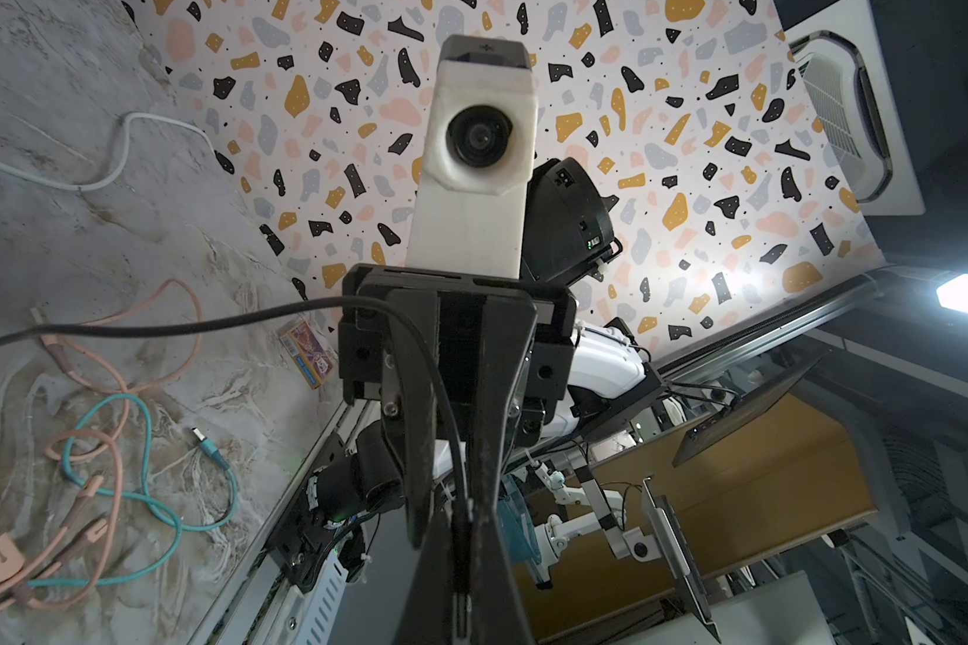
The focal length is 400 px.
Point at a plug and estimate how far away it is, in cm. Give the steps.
Pixel: (207, 445)
Edges: (191, 430), (230, 468)
Span in the image = √((230 - 191)² + (468 - 430)²) = 54 px
True span ≈ 5.0 cm
Depth = focal length × true span / span in the image = 400 × 5.0 / 54 = 37.0 cm
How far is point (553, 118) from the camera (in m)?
0.714
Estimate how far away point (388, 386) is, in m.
0.161
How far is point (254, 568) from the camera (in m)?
0.371
